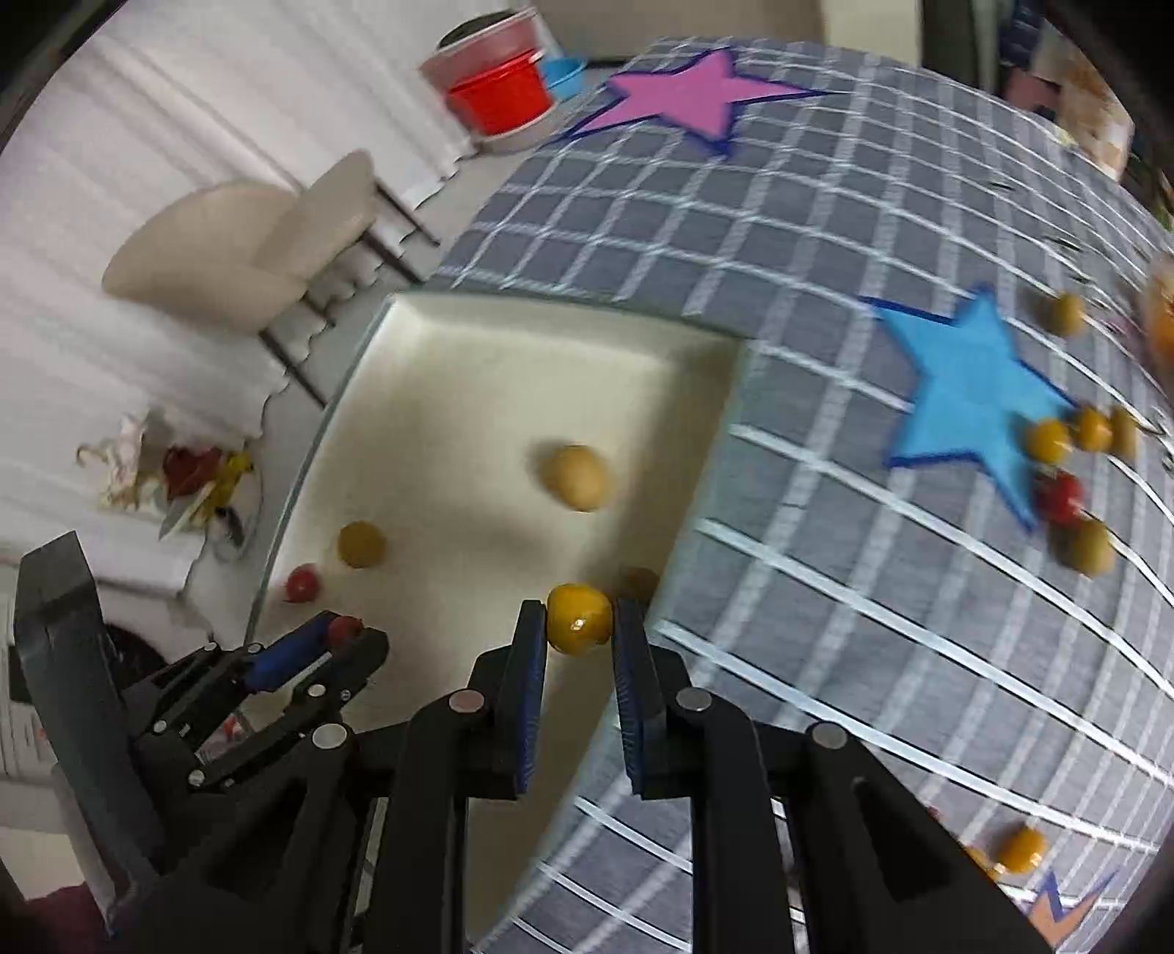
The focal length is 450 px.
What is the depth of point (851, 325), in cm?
17.0
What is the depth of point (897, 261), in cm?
16.6
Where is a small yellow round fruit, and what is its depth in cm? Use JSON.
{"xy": [578, 618], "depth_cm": 10.8}
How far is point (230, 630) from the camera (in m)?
1.144
